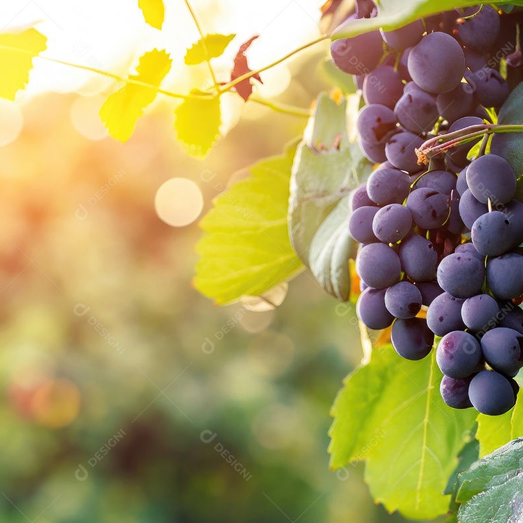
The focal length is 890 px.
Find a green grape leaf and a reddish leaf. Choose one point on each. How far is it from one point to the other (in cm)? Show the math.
Green grape leaf: at (326, 192), depth: about 33.3 cm
Reddish leaf: at (244, 70), depth: about 32.0 cm
Offset in the image plane: about 5.2 cm
Depth offset = 33.3 - 32.0 = 1.3 cm
Total distance = sqrt(offset in the image plane^2 + depth offset^2) = sqrt(5.2^2 + 1.3^2) = 5.4 cm
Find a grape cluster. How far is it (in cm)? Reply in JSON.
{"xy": [440, 207], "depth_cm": 25.9}
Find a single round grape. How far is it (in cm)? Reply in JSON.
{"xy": [437, 62], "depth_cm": 25.8}
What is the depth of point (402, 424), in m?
0.356
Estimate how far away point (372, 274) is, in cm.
26.4
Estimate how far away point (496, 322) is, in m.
0.252
